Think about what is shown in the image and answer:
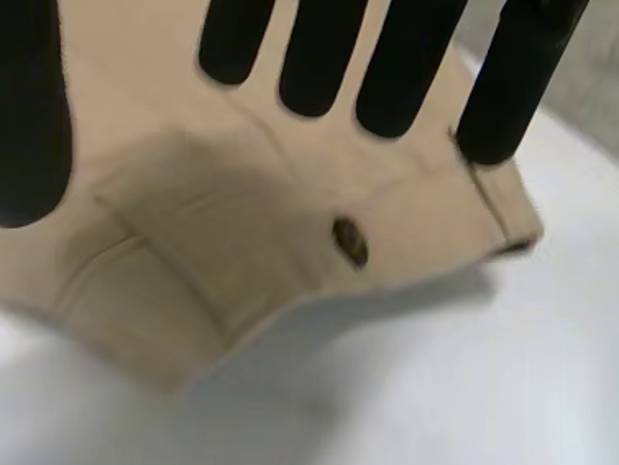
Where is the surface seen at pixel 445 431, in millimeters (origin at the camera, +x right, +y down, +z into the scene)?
(47, 68, 230)

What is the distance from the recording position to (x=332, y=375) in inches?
8.74

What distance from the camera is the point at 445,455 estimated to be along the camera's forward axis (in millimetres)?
222

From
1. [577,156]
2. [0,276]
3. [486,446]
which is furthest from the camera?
[577,156]

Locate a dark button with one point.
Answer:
(350, 240)

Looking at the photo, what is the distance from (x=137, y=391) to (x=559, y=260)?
0.264m

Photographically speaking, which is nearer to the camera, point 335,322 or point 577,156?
point 335,322

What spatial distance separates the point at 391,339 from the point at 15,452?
0.463 feet

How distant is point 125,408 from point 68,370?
0.019 m

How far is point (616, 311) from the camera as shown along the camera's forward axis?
1.173 ft

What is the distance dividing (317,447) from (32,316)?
0.093m

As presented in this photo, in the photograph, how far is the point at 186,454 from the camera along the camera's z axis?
6.92 inches

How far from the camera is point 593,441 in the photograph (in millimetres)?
266

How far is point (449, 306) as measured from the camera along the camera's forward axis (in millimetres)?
283

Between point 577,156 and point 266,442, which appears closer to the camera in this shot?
point 266,442

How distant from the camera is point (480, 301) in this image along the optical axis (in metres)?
0.298

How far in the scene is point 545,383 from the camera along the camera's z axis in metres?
0.277

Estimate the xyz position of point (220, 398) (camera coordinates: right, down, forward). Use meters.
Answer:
(-0.027, 0.049, 0.193)
